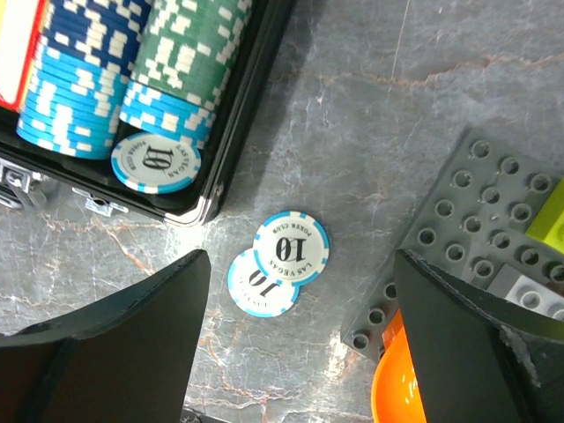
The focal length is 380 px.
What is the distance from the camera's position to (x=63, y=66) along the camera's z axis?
0.162 meters

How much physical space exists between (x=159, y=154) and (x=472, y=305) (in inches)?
5.92

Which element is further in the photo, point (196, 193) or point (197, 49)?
point (196, 193)

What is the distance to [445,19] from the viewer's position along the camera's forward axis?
0.586 ft

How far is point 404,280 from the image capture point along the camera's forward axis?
0.429ft

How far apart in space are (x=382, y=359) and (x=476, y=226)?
3.09 inches

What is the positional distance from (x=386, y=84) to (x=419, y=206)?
0.064 meters

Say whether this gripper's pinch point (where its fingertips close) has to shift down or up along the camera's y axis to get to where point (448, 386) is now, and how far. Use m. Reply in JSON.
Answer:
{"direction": "down", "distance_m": 0.026}

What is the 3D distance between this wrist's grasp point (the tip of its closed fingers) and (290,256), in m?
0.052

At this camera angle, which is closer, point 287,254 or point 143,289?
point 143,289

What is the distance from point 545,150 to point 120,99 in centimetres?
20.4

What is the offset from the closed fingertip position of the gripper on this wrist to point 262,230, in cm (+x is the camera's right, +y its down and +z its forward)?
(-1.8, -0.8, 5.3)

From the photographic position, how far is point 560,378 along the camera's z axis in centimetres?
5.1

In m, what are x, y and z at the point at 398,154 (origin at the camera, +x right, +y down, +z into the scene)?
(0.060, -0.029, 0.191)

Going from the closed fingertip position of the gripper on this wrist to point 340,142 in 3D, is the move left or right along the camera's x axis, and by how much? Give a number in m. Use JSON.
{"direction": "right", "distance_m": 0.022}

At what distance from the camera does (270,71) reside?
0.641 feet

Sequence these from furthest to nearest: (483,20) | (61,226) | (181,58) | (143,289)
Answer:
(61,226), (483,20), (181,58), (143,289)

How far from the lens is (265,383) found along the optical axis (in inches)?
8.65

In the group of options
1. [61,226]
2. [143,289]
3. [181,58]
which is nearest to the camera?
[143,289]

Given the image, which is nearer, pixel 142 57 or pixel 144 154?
pixel 142 57

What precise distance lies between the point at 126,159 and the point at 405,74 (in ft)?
0.458

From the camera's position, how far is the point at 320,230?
0.199m

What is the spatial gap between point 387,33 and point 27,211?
0.726 ft

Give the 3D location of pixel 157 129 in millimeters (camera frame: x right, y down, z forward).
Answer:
(-51, -34, 160)

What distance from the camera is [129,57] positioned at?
0.172 metres

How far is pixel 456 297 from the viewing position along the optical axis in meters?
0.091

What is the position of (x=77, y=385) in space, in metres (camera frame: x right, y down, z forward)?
(-0.034, 0.029, 0.066)
